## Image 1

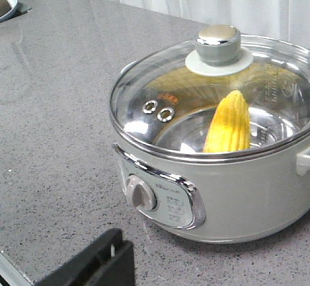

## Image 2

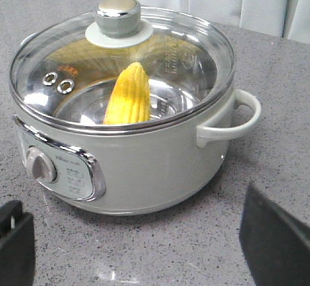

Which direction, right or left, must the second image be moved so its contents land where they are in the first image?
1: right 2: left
1

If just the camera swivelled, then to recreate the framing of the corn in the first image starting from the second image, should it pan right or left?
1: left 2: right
1

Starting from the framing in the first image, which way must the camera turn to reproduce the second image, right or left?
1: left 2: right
2

